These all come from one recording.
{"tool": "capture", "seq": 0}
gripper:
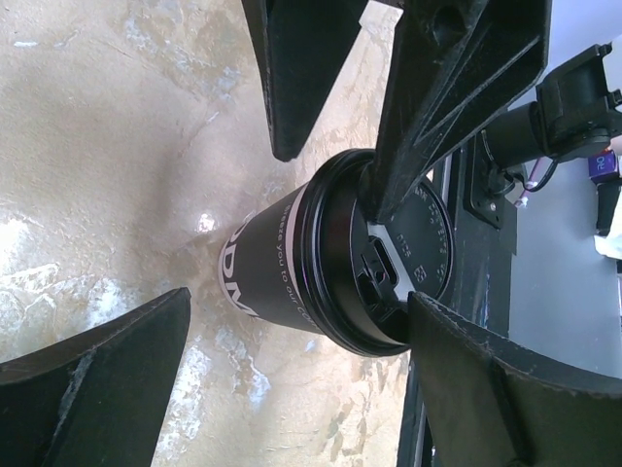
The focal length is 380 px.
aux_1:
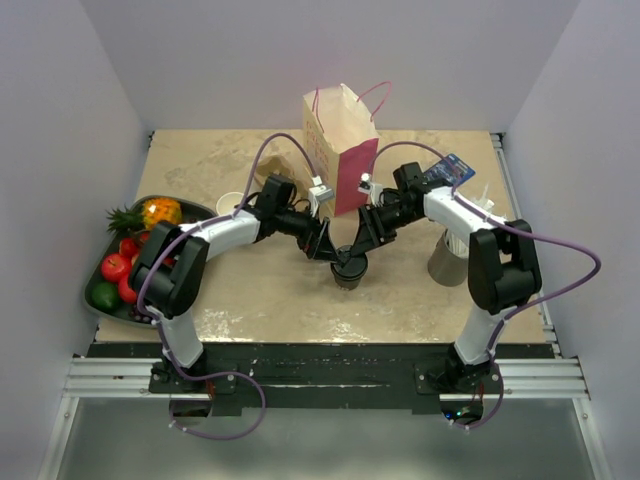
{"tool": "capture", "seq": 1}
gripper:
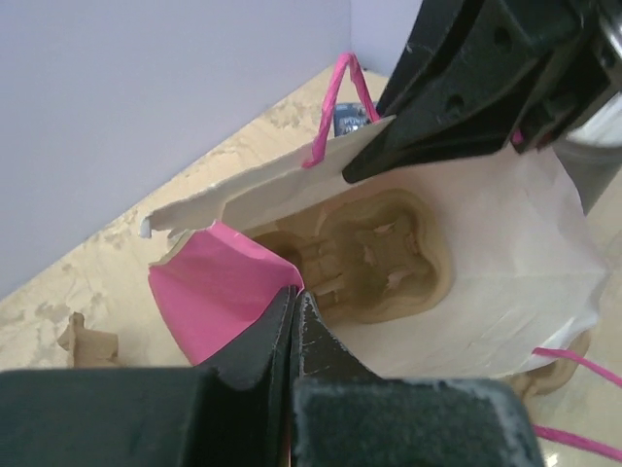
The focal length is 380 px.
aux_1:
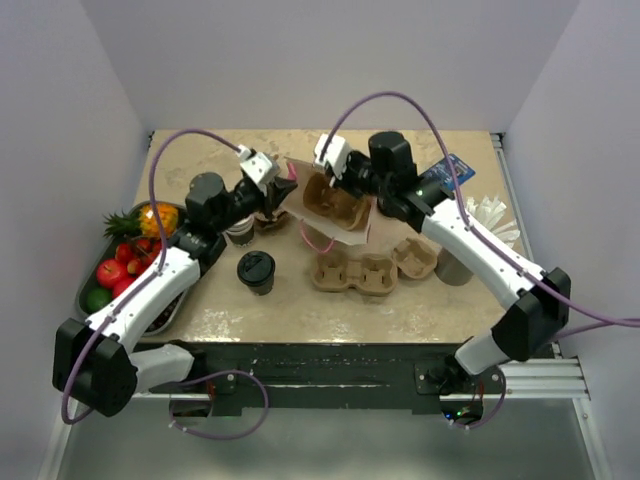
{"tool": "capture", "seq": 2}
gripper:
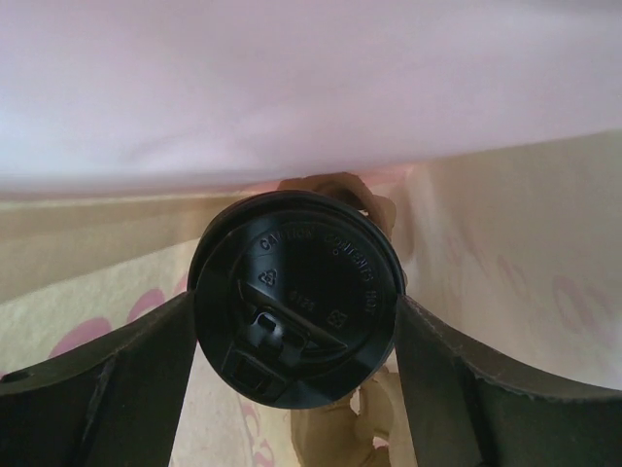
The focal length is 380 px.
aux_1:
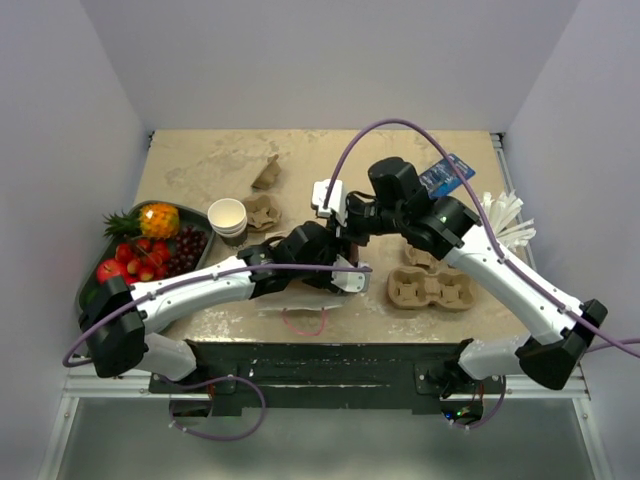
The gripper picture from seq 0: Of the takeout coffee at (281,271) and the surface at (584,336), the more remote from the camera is the surface at (584,336).
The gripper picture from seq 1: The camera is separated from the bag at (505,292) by 280 millimetres.
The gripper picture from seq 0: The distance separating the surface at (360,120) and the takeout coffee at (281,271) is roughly 222 millimetres.
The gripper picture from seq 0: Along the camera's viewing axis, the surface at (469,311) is 387 millimetres out.
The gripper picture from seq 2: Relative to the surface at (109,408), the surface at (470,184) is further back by 160 millimetres.
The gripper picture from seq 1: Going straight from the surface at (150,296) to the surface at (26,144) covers 230 millimetres.
